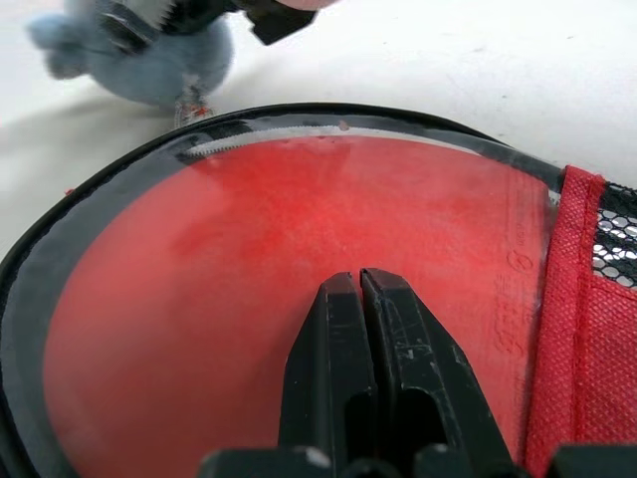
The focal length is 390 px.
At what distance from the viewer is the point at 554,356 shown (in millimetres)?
97

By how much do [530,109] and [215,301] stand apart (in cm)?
18.7

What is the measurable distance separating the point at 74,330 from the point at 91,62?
0.14 m

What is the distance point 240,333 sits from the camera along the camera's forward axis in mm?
103

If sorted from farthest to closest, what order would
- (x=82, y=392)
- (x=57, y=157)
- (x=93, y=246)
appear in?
(x=57, y=157) > (x=93, y=246) > (x=82, y=392)

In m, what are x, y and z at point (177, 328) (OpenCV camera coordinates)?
(-0.038, 0.023, 0.105)

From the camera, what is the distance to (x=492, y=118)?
0.646ft

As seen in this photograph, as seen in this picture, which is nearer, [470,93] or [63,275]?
[63,275]

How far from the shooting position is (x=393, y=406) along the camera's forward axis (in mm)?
61

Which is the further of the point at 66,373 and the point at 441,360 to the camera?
the point at 66,373

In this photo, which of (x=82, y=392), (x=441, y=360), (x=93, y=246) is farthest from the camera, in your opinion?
(x=93, y=246)

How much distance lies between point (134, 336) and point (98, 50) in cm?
14.0

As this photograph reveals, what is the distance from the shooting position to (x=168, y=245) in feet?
0.41

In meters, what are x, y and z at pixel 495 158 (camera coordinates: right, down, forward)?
(0.068, -0.033, 0.151)

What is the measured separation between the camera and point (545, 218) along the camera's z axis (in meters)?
0.13

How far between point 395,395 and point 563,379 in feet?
0.19

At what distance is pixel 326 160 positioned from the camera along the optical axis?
152 mm

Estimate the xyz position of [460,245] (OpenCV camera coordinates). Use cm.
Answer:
(4.5, 0.1, 12.3)

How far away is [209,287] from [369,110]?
4.32 inches

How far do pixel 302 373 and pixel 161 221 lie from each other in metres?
0.09

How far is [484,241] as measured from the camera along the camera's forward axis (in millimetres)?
125

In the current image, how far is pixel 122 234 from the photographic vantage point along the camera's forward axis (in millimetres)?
129

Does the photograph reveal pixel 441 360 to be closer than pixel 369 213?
Yes
